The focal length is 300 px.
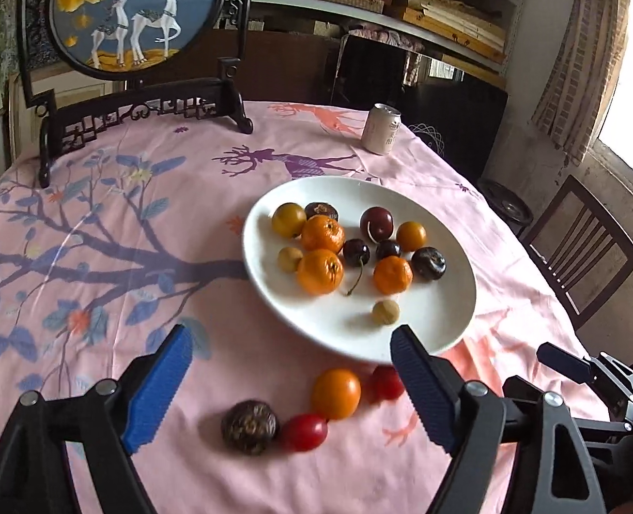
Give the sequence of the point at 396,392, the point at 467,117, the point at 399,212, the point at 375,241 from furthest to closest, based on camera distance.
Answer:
the point at 467,117 → the point at 399,212 → the point at 375,241 → the point at 396,392

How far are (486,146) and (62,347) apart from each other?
1781 millimetres

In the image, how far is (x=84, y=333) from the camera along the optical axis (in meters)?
0.192

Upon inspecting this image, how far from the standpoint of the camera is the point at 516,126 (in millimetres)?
1252

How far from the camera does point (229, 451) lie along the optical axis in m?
0.168

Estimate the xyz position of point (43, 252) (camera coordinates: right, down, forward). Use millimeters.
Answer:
(-306, -2, 230)

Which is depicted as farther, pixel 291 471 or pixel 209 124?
pixel 209 124

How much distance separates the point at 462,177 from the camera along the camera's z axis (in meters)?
0.536

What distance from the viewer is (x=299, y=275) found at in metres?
0.259

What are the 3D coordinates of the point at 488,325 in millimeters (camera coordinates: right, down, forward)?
(201, 80, 298)

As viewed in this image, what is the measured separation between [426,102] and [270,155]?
1.081 metres

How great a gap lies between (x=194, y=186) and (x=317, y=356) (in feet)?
0.845

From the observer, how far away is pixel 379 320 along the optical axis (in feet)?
0.864

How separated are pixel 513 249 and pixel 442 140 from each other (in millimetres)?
1096

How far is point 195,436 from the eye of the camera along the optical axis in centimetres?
16.9

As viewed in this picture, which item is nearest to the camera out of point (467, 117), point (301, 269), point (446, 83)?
point (301, 269)

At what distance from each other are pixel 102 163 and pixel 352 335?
1.399 ft

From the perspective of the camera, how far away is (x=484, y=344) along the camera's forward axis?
27.9 centimetres

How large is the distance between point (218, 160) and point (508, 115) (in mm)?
1628

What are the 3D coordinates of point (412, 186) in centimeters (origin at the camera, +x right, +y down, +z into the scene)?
(15.9, -11.4, 46.4)

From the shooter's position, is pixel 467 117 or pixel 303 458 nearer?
pixel 303 458

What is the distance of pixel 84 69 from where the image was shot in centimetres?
27.8

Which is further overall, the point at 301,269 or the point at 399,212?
the point at 399,212
